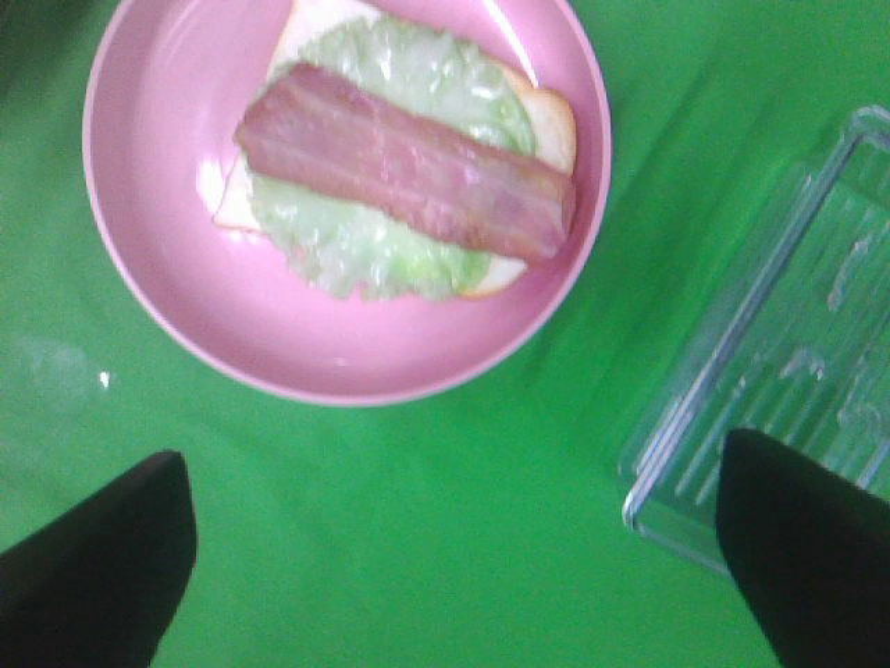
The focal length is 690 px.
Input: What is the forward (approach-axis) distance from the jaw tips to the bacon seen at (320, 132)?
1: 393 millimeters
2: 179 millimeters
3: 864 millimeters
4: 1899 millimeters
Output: 2: 179 millimeters
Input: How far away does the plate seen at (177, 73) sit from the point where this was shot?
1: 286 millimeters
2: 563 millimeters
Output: 1: 286 millimeters
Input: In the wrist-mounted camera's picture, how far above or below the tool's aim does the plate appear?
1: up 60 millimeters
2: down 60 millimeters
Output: 1: up 60 millimeters
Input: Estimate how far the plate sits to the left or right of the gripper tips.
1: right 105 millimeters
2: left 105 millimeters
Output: 2: left 105 millimeters
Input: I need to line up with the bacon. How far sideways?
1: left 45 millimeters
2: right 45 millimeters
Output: 1: left 45 millimeters
